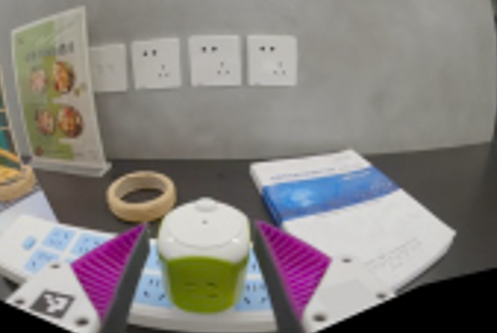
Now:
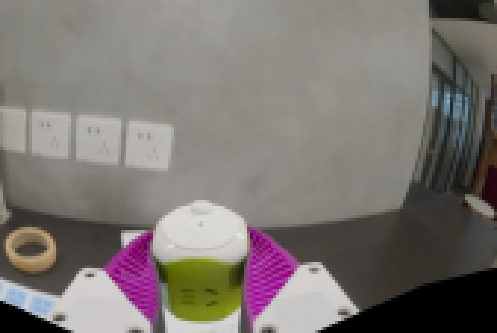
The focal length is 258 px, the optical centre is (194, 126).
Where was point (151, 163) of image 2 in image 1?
[278, 80]
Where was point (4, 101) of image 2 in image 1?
[95, 39]
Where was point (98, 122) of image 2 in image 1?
[213, 39]
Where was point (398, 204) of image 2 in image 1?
[489, 136]
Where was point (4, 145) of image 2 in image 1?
[99, 87]
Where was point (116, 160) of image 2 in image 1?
[238, 80]
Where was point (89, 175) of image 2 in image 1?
[207, 103]
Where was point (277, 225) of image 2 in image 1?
[402, 149]
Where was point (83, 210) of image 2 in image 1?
[201, 147]
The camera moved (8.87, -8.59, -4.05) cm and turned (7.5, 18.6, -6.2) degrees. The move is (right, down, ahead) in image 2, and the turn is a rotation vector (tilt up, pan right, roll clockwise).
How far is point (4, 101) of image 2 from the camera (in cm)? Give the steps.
In image 1: (95, 39)
Lens distortion: too large to triangulate
Estimated depth ≈ 42.4 cm
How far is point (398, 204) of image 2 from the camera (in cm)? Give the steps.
In image 1: (489, 136)
Lens distortion: too large to triangulate
Estimated depth ≈ 70.1 cm
